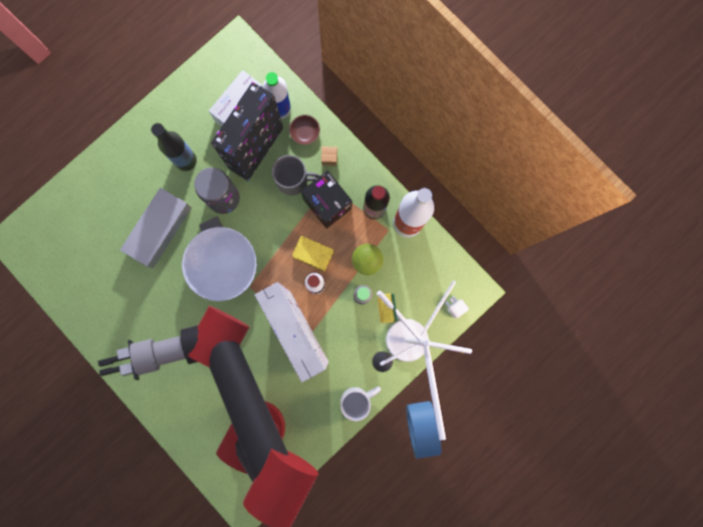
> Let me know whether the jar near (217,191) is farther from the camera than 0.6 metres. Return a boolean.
True
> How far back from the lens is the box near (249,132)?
Roughly 1.28 metres
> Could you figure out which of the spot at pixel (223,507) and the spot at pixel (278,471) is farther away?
The spot at pixel (223,507)
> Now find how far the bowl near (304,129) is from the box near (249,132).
Roughly 0.25 metres
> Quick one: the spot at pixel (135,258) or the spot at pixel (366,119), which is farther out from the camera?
The spot at pixel (366,119)
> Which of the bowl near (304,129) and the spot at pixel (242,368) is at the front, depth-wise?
The spot at pixel (242,368)
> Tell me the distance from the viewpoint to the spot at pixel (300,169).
Roughly 1.48 metres
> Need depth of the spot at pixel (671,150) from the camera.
Roughly 2.21 metres
